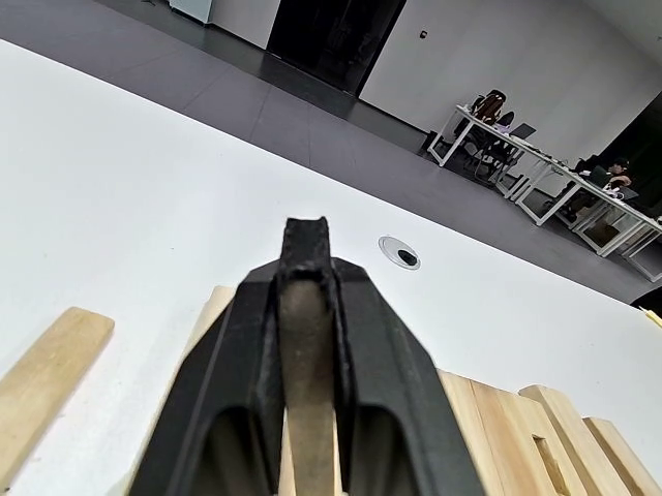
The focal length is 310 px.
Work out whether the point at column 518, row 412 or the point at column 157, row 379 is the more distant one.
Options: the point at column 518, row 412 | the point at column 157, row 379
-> the point at column 518, row 412
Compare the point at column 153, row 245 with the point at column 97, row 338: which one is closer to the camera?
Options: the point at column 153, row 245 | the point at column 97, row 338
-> the point at column 97, row 338
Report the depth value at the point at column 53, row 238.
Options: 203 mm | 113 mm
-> 203 mm
